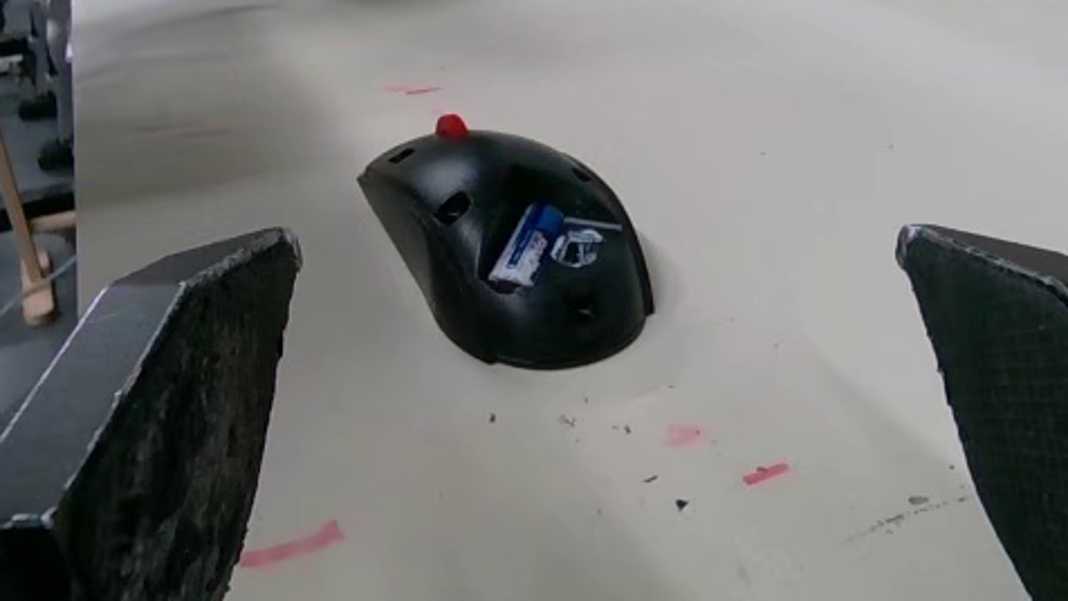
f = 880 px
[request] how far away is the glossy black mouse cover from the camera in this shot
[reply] 242 mm
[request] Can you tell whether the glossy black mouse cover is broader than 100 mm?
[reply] nope
